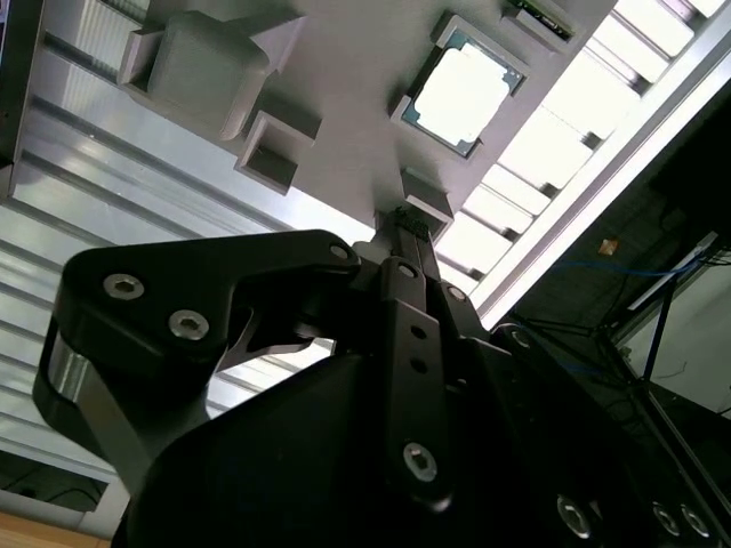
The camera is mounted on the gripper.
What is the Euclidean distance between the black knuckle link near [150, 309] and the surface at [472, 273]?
Approximately 29.1 centimetres.
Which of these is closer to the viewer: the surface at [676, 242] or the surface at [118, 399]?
The surface at [118, 399].
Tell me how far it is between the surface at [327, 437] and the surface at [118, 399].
Approximately 3.4 centimetres.
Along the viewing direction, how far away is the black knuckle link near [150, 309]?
Approximately 7.5 centimetres.
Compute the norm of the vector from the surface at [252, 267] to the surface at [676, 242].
Approximately 144.6 centimetres.
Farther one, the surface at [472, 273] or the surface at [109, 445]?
The surface at [472, 273].
